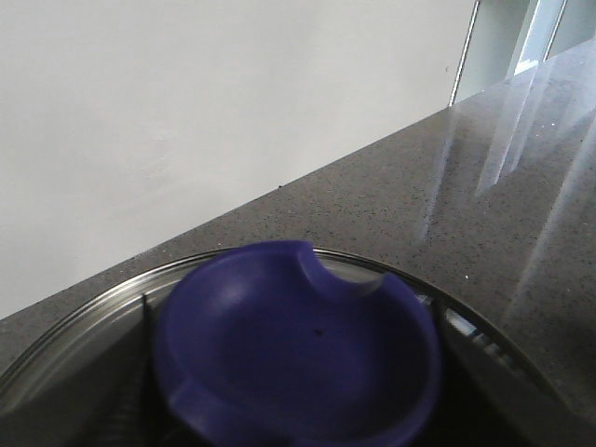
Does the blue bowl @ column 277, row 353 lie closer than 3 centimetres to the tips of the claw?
yes
